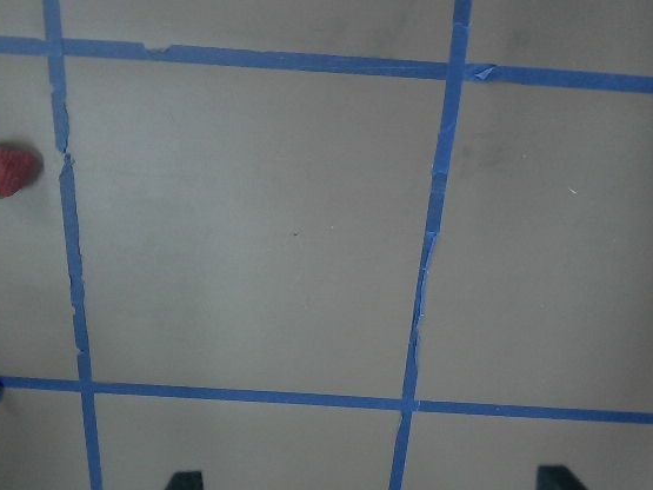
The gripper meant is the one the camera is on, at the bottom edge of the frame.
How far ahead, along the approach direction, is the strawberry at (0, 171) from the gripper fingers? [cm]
18.4 cm.
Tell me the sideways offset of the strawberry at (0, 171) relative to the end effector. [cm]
Left 21.4 cm.
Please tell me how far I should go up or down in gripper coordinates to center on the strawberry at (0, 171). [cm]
Up 10.8 cm.
